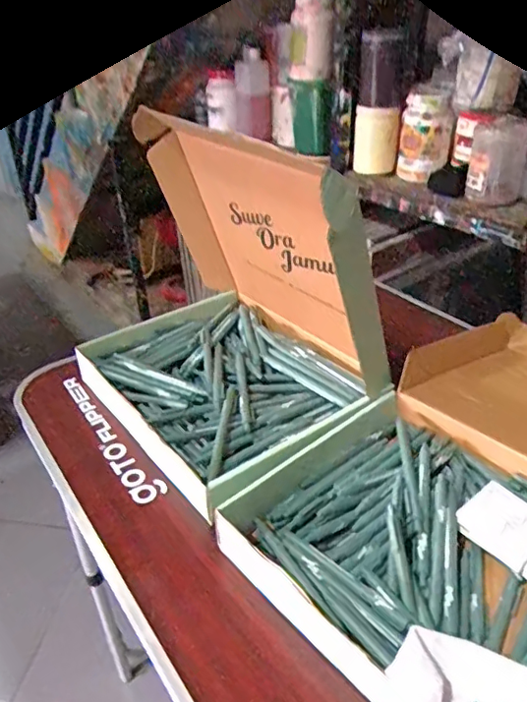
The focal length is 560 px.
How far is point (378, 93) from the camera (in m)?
1.030
